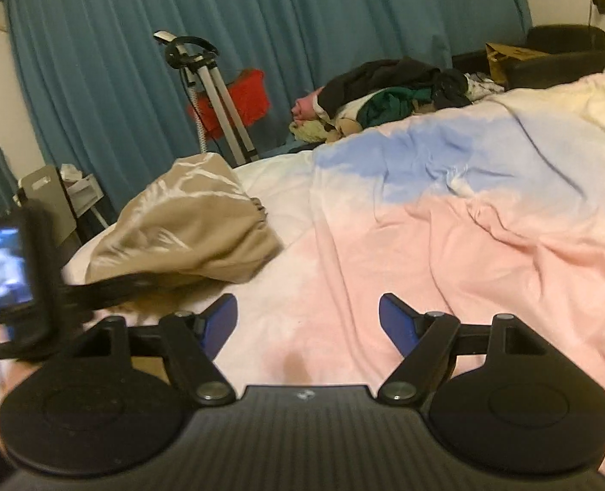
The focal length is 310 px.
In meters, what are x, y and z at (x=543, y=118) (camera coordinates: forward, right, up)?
(0.342, 0.357, 0.180)

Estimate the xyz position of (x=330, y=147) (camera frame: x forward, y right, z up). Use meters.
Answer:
(0.508, 0.047, 0.162)

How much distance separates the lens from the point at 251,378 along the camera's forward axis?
0.205 m

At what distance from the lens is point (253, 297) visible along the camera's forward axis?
0.284 meters

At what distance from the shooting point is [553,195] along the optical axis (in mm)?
231

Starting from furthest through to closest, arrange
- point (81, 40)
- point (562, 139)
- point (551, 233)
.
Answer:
point (81, 40) → point (562, 139) → point (551, 233)

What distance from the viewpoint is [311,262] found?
0.971 ft

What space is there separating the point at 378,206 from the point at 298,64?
50.88 inches

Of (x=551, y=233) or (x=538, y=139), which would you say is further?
(x=538, y=139)

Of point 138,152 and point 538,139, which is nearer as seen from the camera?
point 538,139

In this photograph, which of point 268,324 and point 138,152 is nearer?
point 268,324

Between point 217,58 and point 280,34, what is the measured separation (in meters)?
0.315

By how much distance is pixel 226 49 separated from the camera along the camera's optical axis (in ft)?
4.103

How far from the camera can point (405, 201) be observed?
31.9cm

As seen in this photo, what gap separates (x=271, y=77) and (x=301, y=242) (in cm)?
129.7

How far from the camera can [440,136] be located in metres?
0.409

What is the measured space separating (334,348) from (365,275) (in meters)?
0.073

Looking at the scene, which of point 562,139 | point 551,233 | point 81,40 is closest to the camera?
point 551,233

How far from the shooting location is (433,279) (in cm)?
22.2

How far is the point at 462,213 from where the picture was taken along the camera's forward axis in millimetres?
267

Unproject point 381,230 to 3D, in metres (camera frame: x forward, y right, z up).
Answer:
(0.297, 0.075, 0.014)

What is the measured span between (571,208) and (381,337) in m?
0.208

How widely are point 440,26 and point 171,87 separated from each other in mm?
1381
